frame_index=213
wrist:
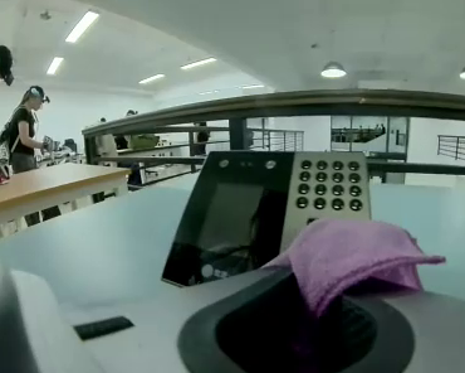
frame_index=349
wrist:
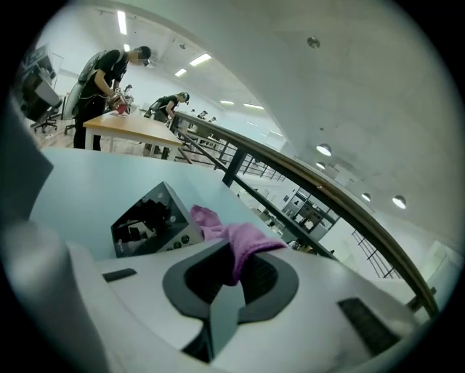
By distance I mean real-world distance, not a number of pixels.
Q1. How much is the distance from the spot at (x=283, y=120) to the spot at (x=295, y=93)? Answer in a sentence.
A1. The actual distance between the spot at (x=283, y=120) and the spot at (x=295, y=93) is close to 109.7 cm.

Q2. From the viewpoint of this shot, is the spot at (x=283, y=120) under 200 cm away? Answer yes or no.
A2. no

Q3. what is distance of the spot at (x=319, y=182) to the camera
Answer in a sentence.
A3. Relative to the camera, the spot at (x=319, y=182) sits at a depth of 37.1 cm.

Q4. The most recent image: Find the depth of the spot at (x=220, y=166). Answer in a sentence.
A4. Relative to the camera, the spot at (x=220, y=166) sits at a depth of 78.5 cm.

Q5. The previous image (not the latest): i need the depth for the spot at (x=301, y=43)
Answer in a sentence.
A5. The spot at (x=301, y=43) is at a depth of 374.6 cm.

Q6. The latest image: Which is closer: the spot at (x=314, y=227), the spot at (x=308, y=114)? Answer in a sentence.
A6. Comparing how far the spot at (x=314, y=227) and the spot at (x=308, y=114) are from the camera, the nearer is the spot at (x=308, y=114).

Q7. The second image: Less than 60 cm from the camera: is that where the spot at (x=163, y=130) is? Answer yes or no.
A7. no

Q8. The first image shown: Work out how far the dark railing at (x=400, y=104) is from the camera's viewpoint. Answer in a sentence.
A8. The distance from the camera to the dark railing at (x=400, y=104) is 37.5 cm.

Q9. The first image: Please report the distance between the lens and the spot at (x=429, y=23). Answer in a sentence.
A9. The camera is separated from the spot at (x=429, y=23) by 166.5 cm.

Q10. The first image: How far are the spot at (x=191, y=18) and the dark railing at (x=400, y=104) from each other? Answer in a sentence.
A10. Taking depth into account, the spot at (x=191, y=18) and the dark railing at (x=400, y=104) are 307.4 cm apart.

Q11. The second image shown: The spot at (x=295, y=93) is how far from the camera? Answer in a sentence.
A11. Judging by eye, the spot at (x=295, y=93) is 253.1 cm from the camera.

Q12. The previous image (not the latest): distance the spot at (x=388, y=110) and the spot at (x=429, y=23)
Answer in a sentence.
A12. The segment joining the spot at (x=388, y=110) and the spot at (x=429, y=23) has a length of 476.0 cm.

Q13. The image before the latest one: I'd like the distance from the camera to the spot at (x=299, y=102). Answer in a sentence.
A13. The range from the camera to the spot at (x=299, y=102) is 54.6 cm.

